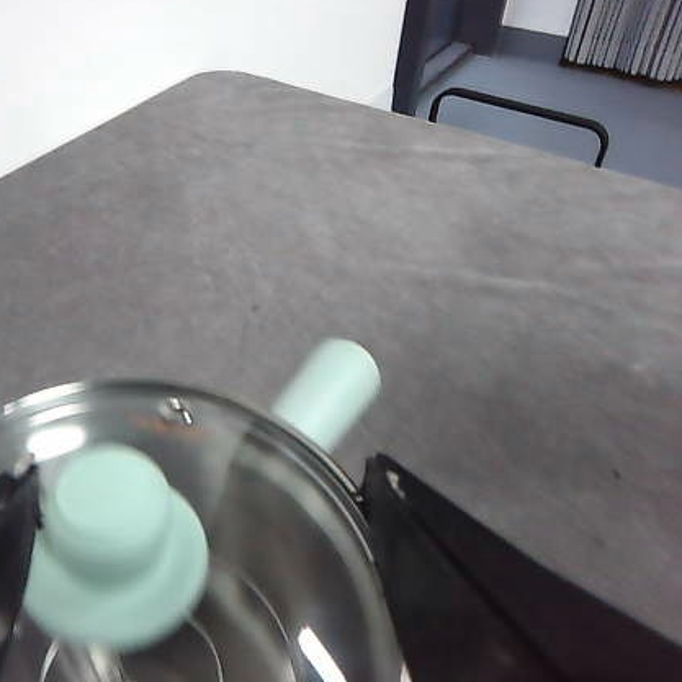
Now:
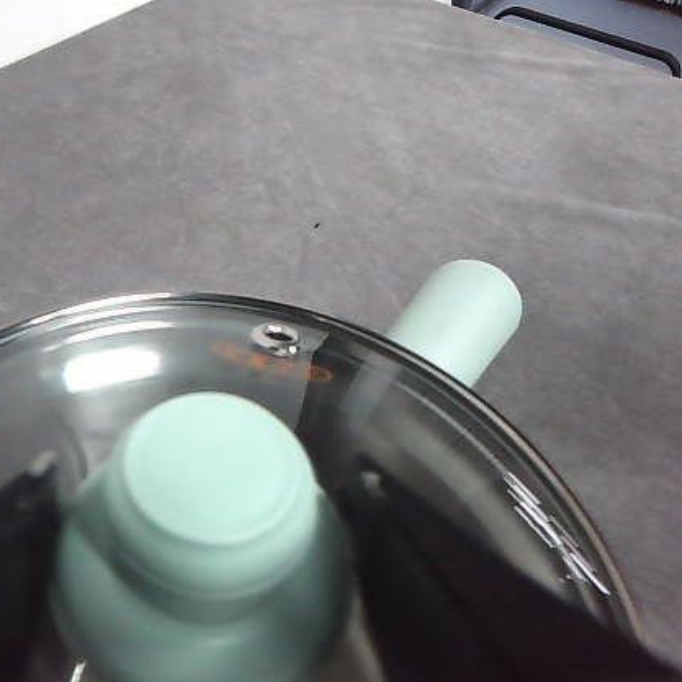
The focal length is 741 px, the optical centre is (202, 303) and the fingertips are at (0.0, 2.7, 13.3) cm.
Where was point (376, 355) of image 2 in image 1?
[248, 418]
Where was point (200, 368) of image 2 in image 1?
[130, 435]
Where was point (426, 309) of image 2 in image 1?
[302, 381]
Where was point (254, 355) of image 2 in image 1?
[161, 425]
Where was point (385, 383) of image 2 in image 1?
[256, 437]
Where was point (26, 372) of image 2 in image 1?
[5, 445]
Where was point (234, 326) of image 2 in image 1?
[154, 403]
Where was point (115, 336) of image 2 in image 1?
[70, 415]
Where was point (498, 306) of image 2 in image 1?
[358, 377]
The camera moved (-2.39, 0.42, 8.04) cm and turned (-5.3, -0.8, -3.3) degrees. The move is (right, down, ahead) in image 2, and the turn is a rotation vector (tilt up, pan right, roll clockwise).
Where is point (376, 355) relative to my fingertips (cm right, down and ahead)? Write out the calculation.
Same point in image 1: (248, 418)
Lens distortion: small
Corrected for the turn = (248, 418) rotated by (5.3, 0.8, 3.3) degrees = (253, 351)
Parallax in x = 253 - 376 = -123 px
Pixels from centre = 253 - 202 = 51 px
Depth = (focal length * move right - pixels from centre * move ahead) / parallax = (741 * (-2.39) - 51 * 8.04) / (-123) = (-1770.99 - 410.04) / (-123) = -2181.03 / (-123) = 17.7 cm
Right of the camera = (x - centre x) * depth / focal length = (376 - 202) * 17.7 / 741 = 4.2 cm
Down from the camera = (y - centre y) * depth / focal length = (355 - 303) * 17.7 / 741 = 1.2 cm
From the fingertips = (right, down, depth) - fingertips = (4.2, 1.2, 17.7) - (0.0, 2.7, 13.3) = (4.2, -1.5, 4.4) cm
Is that point where the fingertips would close? no
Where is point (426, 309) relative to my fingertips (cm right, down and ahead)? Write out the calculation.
Same point in image 1: (302, 381)
Lens distortion: small
Corrected for the turn = (302, 381) rotated by (5.3, 0.8, 3.3) degrees = (309, 318)
Parallax in x = 309 - 426 = -117 px
Pixels from centre = 309 - 202 = 107 px
Depth = (focal length * move right - pixels from centre * move ahead) / parallax = (741 * (-2.39) - 107 * 8.04) / (-117) = (-1770.99 - 860.28) / (-117) = -2631.27 / (-117) = 22.5 cm
Right of the camera = (x - centre x) * depth / focal length = (426 - 202) * 22.5 / 741 = 6.8 cm
Down from the camera = (y - centre y) * depth / focal length = (309 - 303) * 22.5 / 741 = 0.2 cm
From the fingertips = (right, down, depth) - fingertips = (6.8, 0.2, 22.5) - (0.0, 2.7, 13.3) = (6.8, -2.5, 9.2) cm
Is that point where the fingertips would close? no
